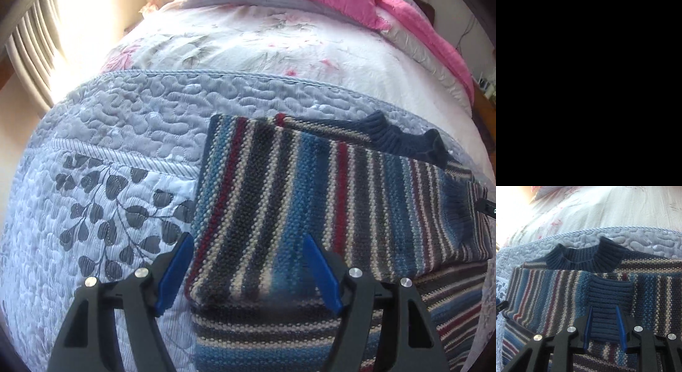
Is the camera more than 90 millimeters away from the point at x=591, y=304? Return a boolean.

True

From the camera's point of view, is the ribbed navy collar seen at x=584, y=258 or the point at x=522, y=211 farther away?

The point at x=522, y=211

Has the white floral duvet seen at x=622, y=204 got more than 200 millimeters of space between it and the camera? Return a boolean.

True

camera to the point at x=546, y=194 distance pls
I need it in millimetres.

527 millimeters

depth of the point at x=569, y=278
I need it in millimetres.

211 millimeters

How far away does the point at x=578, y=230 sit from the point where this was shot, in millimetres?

271 millimeters

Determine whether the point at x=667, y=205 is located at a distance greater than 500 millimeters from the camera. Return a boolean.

False

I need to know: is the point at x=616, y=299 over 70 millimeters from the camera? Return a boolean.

True

